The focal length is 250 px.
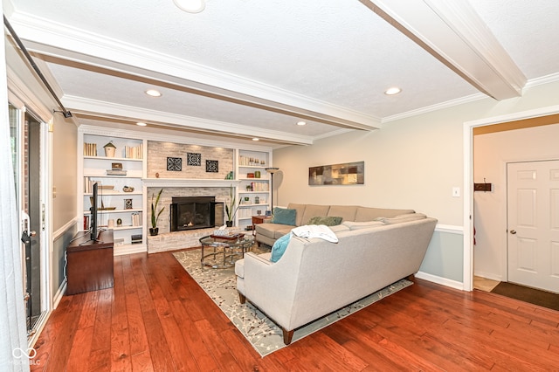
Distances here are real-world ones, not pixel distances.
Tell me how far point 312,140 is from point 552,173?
152 inches

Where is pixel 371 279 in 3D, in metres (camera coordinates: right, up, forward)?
(1.00, -1.01, 2.70)

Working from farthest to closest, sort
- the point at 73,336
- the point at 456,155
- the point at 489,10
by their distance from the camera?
the point at 456,155, the point at 73,336, the point at 489,10

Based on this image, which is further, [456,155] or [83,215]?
[83,215]

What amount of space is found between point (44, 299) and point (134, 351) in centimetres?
137

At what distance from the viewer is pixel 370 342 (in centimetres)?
215

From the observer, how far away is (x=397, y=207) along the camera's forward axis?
3.98m

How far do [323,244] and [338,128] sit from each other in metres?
3.37

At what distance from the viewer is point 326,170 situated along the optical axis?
5.24 metres

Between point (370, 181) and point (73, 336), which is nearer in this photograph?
point (73, 336)

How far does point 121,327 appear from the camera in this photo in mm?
2379

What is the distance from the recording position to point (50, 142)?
2668 millimetres

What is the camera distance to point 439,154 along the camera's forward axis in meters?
3.48

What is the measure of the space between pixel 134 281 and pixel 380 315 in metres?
3.20

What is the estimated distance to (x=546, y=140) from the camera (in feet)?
11.7

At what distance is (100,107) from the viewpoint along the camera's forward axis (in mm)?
3256

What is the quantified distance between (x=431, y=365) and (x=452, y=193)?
2263mm

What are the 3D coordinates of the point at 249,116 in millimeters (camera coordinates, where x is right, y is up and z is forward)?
(-486, 1120, 4031)

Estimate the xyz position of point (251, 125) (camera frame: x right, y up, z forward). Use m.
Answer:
(-0.52, 1.12, 4.62)

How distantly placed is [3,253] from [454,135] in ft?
13.9

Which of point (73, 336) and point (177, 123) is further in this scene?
point (177, 123)

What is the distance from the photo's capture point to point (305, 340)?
218 centimetres

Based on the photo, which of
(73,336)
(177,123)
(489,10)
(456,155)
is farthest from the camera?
(177,123)
